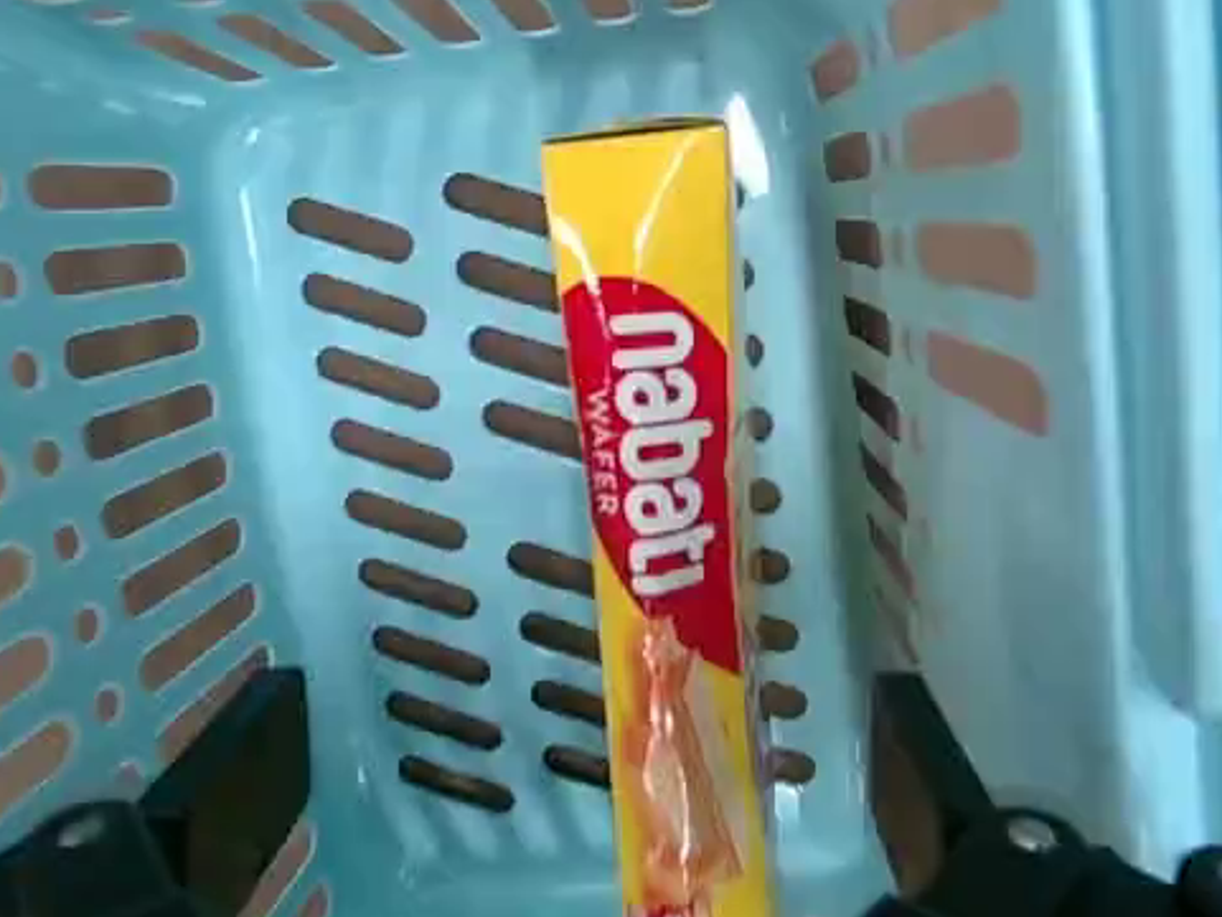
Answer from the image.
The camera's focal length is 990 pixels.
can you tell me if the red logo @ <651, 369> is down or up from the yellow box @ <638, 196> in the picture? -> down
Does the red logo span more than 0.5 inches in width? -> yes
